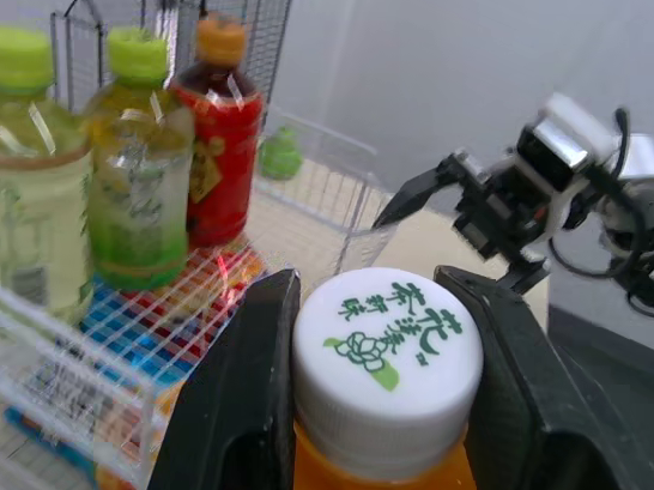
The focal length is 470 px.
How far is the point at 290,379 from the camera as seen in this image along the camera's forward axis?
0.077 meters

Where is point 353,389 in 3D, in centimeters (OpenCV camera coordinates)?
(0.4, 2.1, 7.0)

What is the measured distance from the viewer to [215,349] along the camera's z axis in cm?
7.0

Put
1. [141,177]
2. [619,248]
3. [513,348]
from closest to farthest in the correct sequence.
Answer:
[513,348] < [141,177] < [619,248]

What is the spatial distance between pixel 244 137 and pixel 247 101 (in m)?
0.023

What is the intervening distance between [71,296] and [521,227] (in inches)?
10.54

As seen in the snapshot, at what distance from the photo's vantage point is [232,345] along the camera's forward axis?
70mm

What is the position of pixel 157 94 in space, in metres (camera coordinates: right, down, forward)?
(-0.090, -0.080, 0.249)

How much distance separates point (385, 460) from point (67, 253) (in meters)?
0.210

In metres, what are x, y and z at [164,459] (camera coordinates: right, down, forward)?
(-0.020, 0.026, 0.058)

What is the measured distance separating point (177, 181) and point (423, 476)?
9.05 inches

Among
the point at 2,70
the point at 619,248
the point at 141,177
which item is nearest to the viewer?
the point at 2,70

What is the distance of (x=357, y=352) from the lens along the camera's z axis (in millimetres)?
74

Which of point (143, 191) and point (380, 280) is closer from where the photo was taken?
point (380, 280)

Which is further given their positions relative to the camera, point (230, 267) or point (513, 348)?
point (230, 267)

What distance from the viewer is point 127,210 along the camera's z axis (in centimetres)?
26.2

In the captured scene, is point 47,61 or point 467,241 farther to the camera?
point 467,241

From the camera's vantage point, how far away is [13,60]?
0.185 m

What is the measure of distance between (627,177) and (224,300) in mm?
299

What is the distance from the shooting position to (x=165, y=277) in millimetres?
302

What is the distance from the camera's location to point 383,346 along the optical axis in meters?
0.075

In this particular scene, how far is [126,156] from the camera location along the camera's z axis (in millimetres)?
243

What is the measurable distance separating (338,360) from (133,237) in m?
0.231
